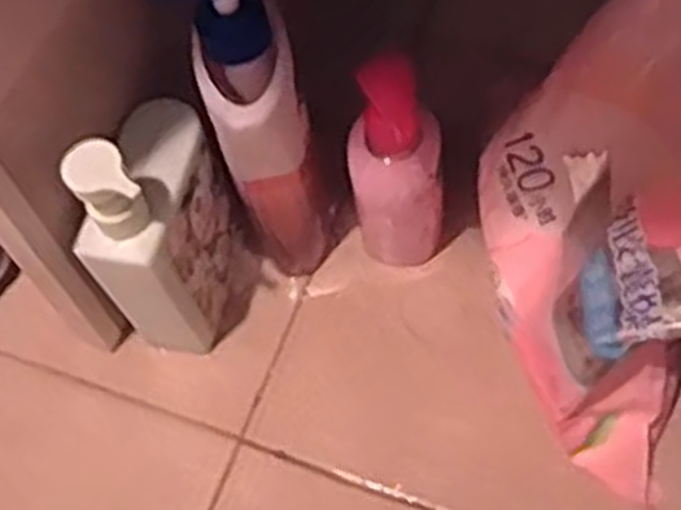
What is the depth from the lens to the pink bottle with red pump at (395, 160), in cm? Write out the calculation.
Opposite edges: (390, 52), (397, 268)
True size parallel to the image plane ≈ 12.9 cm
Apparent size = sqrt((397 - 390)^2 + (268 - 52)^2) = 216 px
Focal length ≈ 1000 px
Distance from the camera = focal length * true size / apparent size = 1000 * 12.9 / 216 = 59.7 cm
